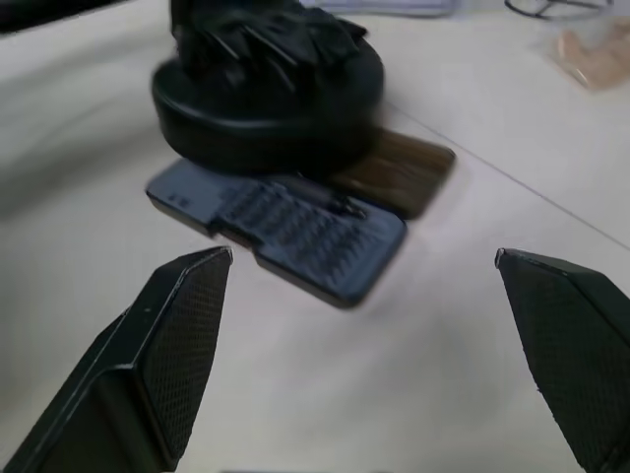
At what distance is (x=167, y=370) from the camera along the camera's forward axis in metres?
0.065

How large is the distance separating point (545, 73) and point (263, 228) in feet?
1.159

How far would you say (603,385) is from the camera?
2.52 inches

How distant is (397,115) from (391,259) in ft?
0.583

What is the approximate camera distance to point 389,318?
0.232 m

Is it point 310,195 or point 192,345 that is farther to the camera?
point 310,195

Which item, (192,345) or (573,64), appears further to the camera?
(573,64)

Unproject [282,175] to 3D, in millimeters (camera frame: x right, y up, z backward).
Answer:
(-22, 48, -311)

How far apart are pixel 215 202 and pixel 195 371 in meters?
0.235

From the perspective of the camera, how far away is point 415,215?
28.4 cm

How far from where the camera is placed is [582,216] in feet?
0.895

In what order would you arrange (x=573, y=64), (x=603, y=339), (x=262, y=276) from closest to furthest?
(x=603, y=339), (x=262, y=276), (x=573, y=64)

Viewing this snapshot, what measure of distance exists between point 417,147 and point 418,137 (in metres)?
0.023

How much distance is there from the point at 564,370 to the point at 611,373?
1.2 centimetres

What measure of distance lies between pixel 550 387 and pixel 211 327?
7.3 centimetres

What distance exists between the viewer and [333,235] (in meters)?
0.269

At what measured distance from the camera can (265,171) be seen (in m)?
0.305

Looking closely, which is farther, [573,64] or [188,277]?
[573,64]

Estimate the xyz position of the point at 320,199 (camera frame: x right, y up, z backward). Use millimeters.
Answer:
(8, 27, -292)

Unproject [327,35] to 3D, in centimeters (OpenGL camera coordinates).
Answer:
(1.3, 15.3, -29.5)

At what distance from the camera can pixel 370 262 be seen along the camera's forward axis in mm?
252

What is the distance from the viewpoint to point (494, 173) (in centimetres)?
30.9

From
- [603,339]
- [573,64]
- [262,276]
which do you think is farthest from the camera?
[573,64]
